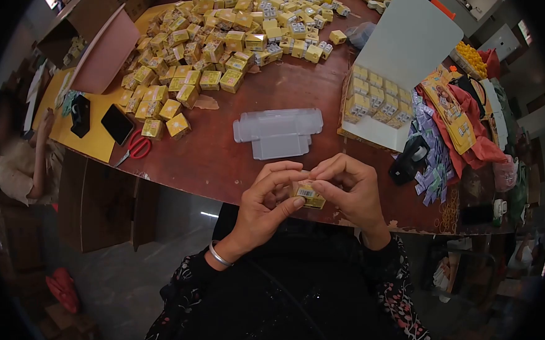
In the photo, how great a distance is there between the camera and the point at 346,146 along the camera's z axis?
0.47 meters

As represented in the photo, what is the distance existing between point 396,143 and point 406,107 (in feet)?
0.37

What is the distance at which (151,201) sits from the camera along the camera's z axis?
100.0cm

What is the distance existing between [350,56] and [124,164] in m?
0.79

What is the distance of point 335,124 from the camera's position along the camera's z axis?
47.9 centimetres

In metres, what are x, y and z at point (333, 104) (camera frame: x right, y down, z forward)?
(0.173, -0.184, 0.494)

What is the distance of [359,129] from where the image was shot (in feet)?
1.54

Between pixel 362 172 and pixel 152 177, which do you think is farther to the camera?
pixel 152 177

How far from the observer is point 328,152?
1.504ft

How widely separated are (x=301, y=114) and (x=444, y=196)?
575 mm

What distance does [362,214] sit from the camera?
0.24 m

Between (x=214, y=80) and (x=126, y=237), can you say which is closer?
(x=214, y=80)

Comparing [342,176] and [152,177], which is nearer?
[342,176]

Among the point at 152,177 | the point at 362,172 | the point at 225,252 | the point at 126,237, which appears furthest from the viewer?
the point at 126,237

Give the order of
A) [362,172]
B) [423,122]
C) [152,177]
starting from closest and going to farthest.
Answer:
[362,172] < [152,177] < [423,122]

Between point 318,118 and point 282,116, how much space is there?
88mm

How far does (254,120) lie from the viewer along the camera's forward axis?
426 mm

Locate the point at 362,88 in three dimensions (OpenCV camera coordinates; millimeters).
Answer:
(230, -209, 417)

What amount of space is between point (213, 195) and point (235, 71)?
32.2cm

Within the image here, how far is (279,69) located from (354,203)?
432 millimetres

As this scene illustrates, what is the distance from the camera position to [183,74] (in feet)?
1.43

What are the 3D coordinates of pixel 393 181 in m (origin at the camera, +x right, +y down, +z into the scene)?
(0.337, 0.033, 0.455)

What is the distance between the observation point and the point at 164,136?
433mm
